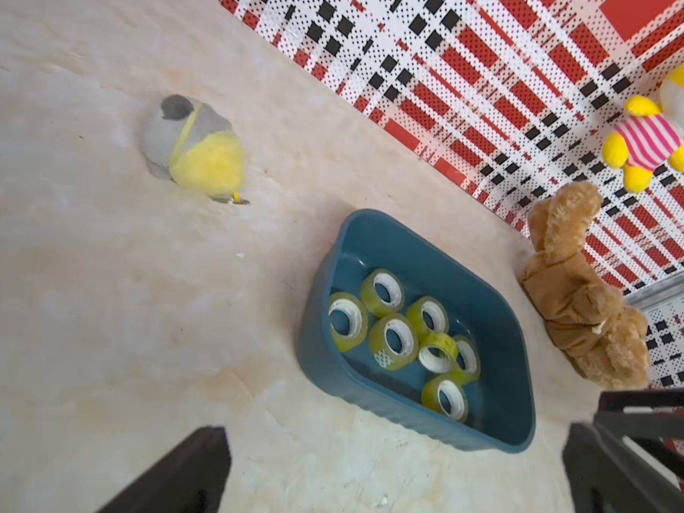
From the fingertips, the distance to the yellowish tape roll near column 391, row 357 comes to 25.7 cm.
